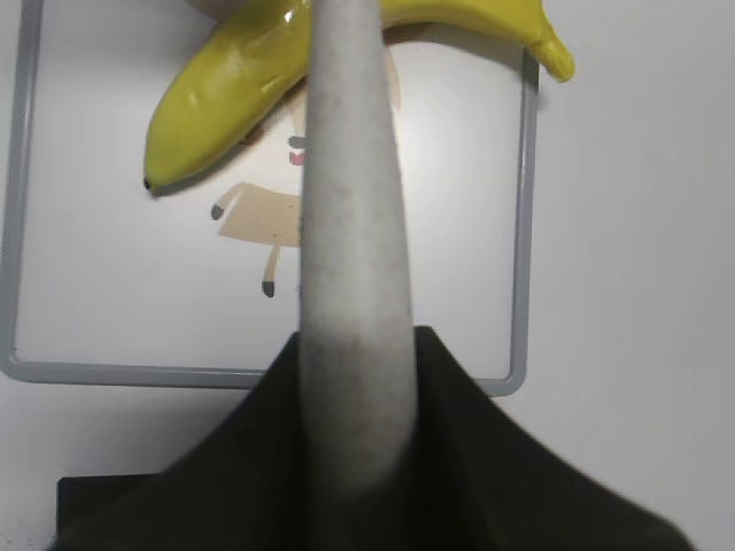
<question>Tell me whether the spot at pixel column 377, row 367 is closer to the camera than the spot at pixel column 698, row 45.</question>
<answer>yes</answer>
<question>Please estimate how far the spot at pixel column 573, row 18 lies from the spot at pixel column 418, row 158. I need it in inches.</question>
<answer>about 4.0 in</answer>
<question>Less than 1 in from the camera: is that where the spot at pixel column 273, row 408 is?</question>
<answer>no</answer>
<question>What's the camera's distance to the spot at pixel column 418, row 158? I need it in inches.</question>
<answer>about 10.1 in</answer>
<question>I need to know which is nearer the camera, the spot at pixel column 14, row 268 or the spot at pixel column 573, row 18.</question>
<answer>the spot at pixel column 14, row 268</answer>
